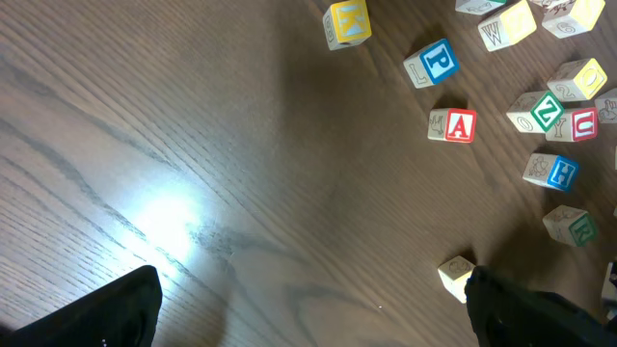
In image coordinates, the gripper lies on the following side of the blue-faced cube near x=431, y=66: left.
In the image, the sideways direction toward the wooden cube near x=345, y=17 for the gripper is right.
